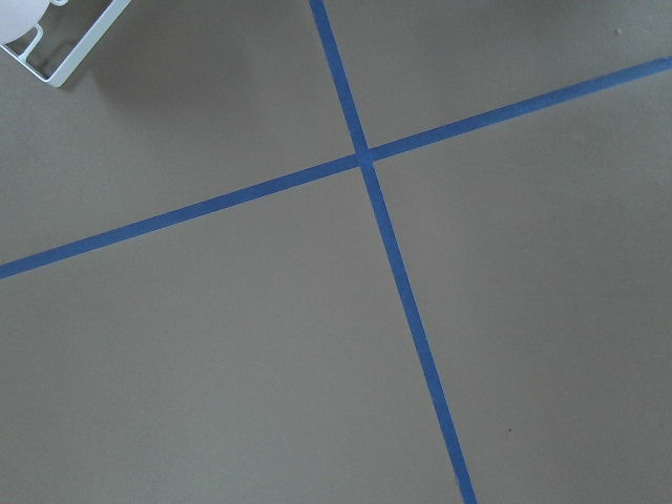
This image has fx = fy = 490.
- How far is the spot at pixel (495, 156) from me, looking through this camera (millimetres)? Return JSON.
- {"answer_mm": 362}
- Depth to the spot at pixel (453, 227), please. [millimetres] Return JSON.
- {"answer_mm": 364}
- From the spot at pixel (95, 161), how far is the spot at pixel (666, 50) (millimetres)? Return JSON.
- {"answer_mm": 431}
